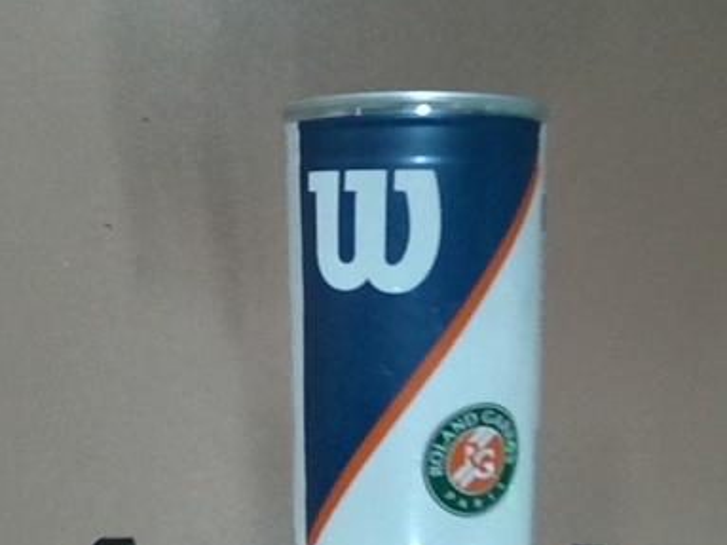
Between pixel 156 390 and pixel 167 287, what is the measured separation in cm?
3.6

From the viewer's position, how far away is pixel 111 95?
0.247 metres

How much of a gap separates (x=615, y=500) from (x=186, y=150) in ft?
0.650

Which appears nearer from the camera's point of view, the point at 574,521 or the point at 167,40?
the point at 167,40

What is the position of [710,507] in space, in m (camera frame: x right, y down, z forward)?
(0.132, 0.089, 0.268)

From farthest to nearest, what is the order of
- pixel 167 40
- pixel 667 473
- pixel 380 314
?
pixel 667 473 → pixel 167 40 → pixel 380 314

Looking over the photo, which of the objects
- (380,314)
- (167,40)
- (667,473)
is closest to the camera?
(380,314)

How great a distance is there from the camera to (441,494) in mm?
187

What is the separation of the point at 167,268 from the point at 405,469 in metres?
0.114

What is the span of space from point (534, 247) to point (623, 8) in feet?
0.358

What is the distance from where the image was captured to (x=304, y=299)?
199 millimetres

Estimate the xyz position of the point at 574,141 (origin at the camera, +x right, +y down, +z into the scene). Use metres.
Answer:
(0.073, -0.045, 0.253)

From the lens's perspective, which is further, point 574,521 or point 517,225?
point 574,521

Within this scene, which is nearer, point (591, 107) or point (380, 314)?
point (380, 314)

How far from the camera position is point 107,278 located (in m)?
0.252

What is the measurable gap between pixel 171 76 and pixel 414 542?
0.165 metres

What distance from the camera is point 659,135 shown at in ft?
0.833

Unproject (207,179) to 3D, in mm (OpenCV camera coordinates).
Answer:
(-52, -31, 250)

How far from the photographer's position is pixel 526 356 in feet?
0.641

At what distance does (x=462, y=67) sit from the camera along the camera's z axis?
24.9cm

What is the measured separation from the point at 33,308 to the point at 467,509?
6.30 inches

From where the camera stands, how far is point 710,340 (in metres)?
0.262

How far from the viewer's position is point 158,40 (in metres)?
0.245
